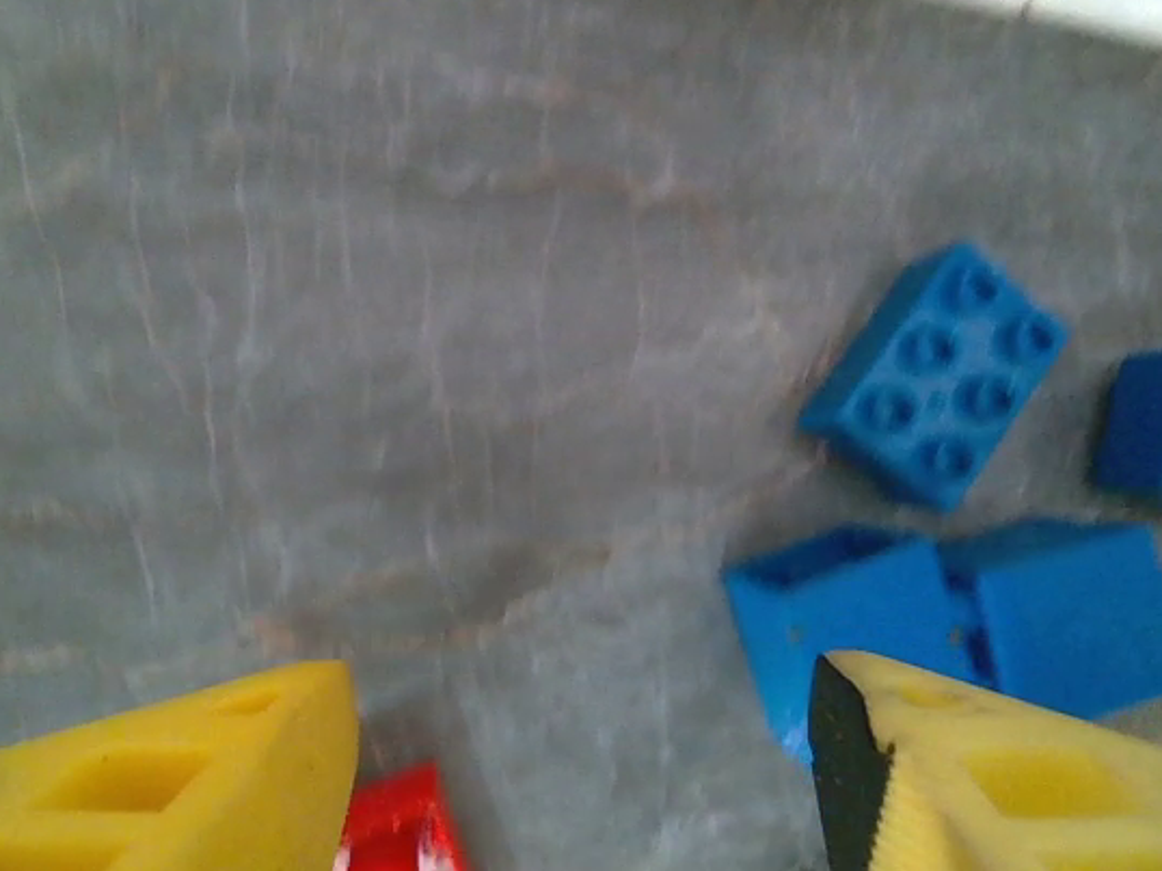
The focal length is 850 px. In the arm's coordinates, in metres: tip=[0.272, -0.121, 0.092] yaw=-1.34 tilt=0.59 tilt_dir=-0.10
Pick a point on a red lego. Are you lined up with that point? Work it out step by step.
Red lego: pixel (398, 846)
Where the gripper would land: (495, 595)
Offset right in the picture ≈ -0.019 m
Offset up in the picture ≈ -0.040 m
Picture right, in the arm's axes = (cos(yaw), sin(yaw)) = (cos(-1.34), sin(-1.34)) = (0.229, -0.973)
Picture up, in the arm's axes = (-sin(yaw), cos(yaw)) = (0.973, 0.229)
Move = offset right × picture right + offset up × picture up = -0.019 × (0.229, -0.973) + (-0.040) × (0.973, 0.229) = (-0.043, 0.009) m
Target = tip + move = (0.272, -0.121) + (-0.043, 0.009) = (0.229, -0.112) m
Distance to move = √((-0.043)² + 0.009²) = 0.044 m
Lined up (within 0.02 m)? 0.044 ≥ 0.02, so no
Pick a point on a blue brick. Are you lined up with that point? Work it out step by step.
Blue brick: pixel (1072, 630)
Where the gripper would land: (495, 595)
Offset right in the picture ≈ 0.106 m
Offset up in the picture ≈ -0.005 m
Picture right, in the arm's axes = (cos(yaw), sin(yaw)) = (cos(-1.34), sin(-1.34)) = (0.229, -0.973)
Picture up, in the arm's axes = (-sin(yaw), cos(yaw)) = (0.973, 0.229)
Move = offset right × picture right + offset up × picture up = 0.106 × (0.229, -0.973) + (-0.005) × (0.973, 0.229) = (0.019, -0.104) m
Target = tip + move = (0.272, -0.121) + (0.019, -0.104) = (0.291, -0.225) m
Distance to move = √(0.019² + (-0.104)²) = 0.106 m
Lined up (within 0.02 m)? 0.106 ≥ 0.02, so no
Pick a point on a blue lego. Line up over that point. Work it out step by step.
Blue lego: pixel (923, 398)
Where the gripper would land: (495, 595)
Offset right in the picture ≈ 0.085 m
Offset up in the picture ≈ 0.039 m
Picture right, in the arm's axes = (cos(yaw), sin(yaw)) = (cos(-1.34), sin(-1.34)) = (0.229, -0.973)
Picture up, in the arm's axes = (-sin(yaw), cos(yaw)) = (0.973, 0.229)
Move = offset right × picture right + offset up × picture up = 0.085 × (0.229, -0.973) + 0.039 × (0.973, 0.229) = (0.057, -0.074) m
Target = tip + move = (0.272, -0.121) + (0.057, -0.074) = (0.329, -0.195) m
Distance to move = √(0.057² + (-0.074)²) = 0.093 m
Already lined up (within 0.02 m)? 0.093 ≥ 0.02, so no
